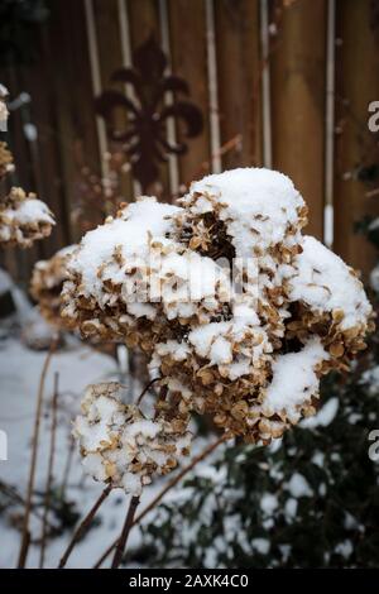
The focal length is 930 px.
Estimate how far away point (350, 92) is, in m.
1.30
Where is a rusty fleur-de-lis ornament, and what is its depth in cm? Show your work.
Pixel: (148, 113)
Edge pixels: (145, 190), (147, 41)
Size in the image = sqrt((147 - 145)^2 + (190 - 41)^2) = 149 px
Real size ≈ 24.5 cm
Depth = focal length * real size / size in the image = 930 * 24.5 / 149 = 152.9 cm
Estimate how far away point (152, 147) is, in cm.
155.2
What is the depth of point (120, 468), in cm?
74.3
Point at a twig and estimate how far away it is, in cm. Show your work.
Pixel: (33, 459)
Edge pixels: (20, 565), (56, 338)
Size in the image = sqrt((56 - 20)^2 + (565 - 338)^2) = 230 px
Real size ≈ 23.4 cm
Depth = focal length * real size / size in the image = 930 * 23.4 / 230 = 94.6 cm
